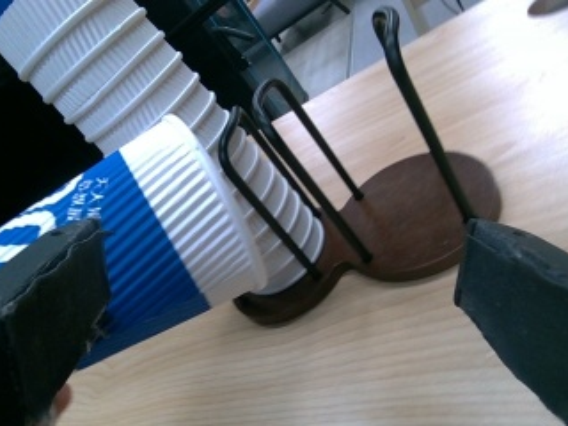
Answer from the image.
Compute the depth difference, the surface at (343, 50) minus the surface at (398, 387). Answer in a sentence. The depth gap between the surface at (398, 387) and the farther surface at (343, 50) is 236.4 centimetres.
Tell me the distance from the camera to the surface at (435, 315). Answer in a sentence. Along the camera's viewing axis, the surface at (435, 315) is 21.8 centimetres out.
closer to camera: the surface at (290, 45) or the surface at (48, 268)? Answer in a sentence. Of the surface at (48, 268) and the surface at (290, 45), the one nearer the lens is the surface at (48, 268).
